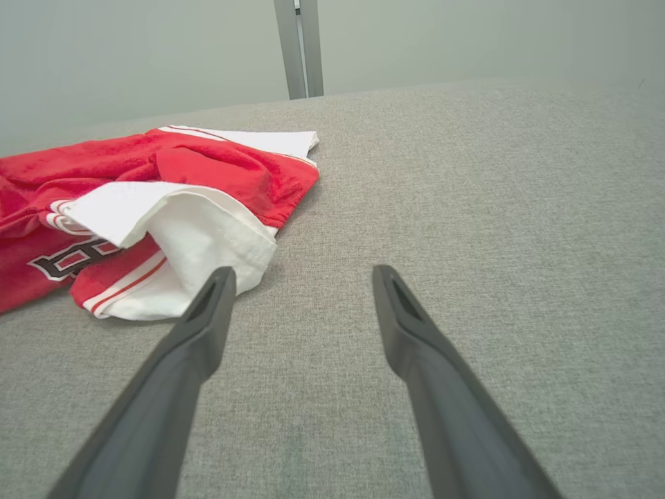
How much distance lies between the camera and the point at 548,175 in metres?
0.281

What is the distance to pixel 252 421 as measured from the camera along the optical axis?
0.170 m

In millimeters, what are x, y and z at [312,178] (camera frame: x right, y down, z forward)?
(-16, -54, 261)

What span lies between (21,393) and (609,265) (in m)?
0.362

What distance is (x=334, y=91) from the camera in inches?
28.84

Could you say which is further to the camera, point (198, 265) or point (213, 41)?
point (213, 41)

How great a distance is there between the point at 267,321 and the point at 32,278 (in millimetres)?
167

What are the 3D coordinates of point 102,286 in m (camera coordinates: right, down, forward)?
(-0.150, 0.024, 0.207)

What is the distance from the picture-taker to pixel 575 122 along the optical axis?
0.341 metres

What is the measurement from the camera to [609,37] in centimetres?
66.4

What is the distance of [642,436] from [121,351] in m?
0.269

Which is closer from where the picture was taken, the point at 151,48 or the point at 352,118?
the point at 352,118

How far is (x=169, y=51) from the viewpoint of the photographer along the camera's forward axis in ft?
2.123

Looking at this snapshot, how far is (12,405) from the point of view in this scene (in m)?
0.176

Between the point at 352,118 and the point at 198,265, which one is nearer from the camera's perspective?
the point at 198,265

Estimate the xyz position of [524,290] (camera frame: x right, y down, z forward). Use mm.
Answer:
(110, 24, 211)

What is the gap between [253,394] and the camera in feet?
0.580

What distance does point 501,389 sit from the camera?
0.177 meters

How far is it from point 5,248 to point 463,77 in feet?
2.561

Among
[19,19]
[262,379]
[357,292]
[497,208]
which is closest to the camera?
[262,379]

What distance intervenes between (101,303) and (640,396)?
0.294m

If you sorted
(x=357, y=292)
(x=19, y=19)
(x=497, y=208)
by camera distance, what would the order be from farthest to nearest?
(x=19, y=19), (x=497, y=208), (x=357, y=292)

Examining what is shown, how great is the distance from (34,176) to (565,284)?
0.427 metres
